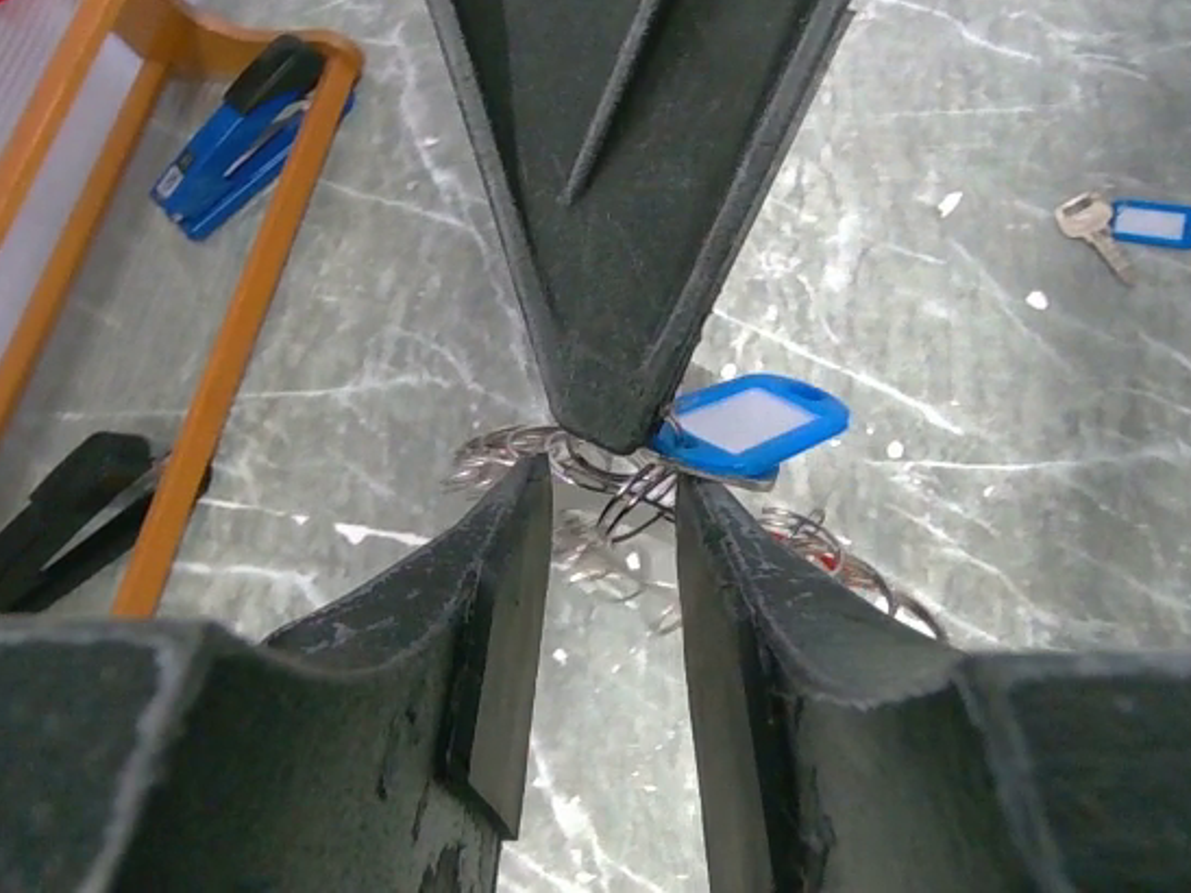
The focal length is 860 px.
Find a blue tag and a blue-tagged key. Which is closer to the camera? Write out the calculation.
Blue tag: at (741, 425), depth ≈ 13.9 cm
Blue-tagged key: at (1176, 227), depth ≈ 42.3 cm
Depths: 13.9 < 42.3
Answer: blue tag
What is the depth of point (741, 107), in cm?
11.7
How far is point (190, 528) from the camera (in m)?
0.509
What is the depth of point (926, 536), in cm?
40.4
